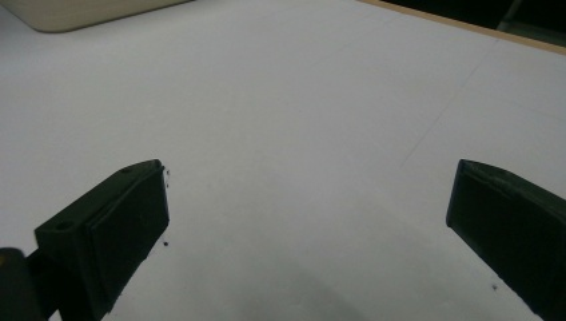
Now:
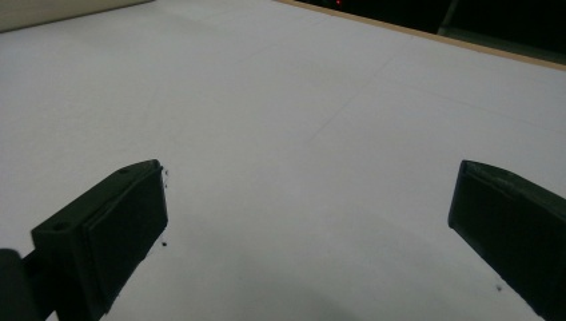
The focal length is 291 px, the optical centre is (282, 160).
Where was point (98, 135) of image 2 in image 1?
[184, 144]
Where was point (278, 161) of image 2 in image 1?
[374, 184]
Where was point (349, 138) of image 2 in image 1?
[447, 161]
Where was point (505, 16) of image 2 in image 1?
out of view
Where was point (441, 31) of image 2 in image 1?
[502, 26]
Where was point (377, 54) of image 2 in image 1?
[460, 60]
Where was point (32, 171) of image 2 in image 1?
hidden
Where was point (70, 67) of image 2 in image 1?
[147, 66]
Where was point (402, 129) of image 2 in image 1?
[505, 153]
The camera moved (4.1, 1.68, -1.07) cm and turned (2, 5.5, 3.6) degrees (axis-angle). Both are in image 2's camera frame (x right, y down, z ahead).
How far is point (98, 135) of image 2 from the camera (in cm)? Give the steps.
Match in image 1: (184, 144)
Lens distortion: small
Without the rotation = (184, 144) rotated by (-2, -5.5, -3.6) degrees = (151, 161)
Parallax in x = 151 - 98 = 53 px
Pixels from centre = 151 - 282 = -131 px
Depth = (focal length × move right - pixels from centre × move ahead) / parallax = (291 × 4.1 - (-131) × (-1.07)) / 53 = (1193.1 - 140.17) / 53 = 1052.93 / 53 = 19.9 cm
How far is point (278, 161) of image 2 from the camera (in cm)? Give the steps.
Match in image 1: (374, 184)
Lens distortion: small
Without the rotation = (374, 184) rotated by (-2, -5.5, -3.6) degrees = (346, 189)
Parallax in x = 346 - 278 = 68 px
Pixels from centre = 346 - 282 = 64 px
Depth = (focal length × move right - pixels from centre × move ahead) / parallax = (291 × 4.1 - 64 × (-1.07)) / 68 = (1193.1 - (-68.48)) / 68 = 1261.58 / 68 = 18.6 cm
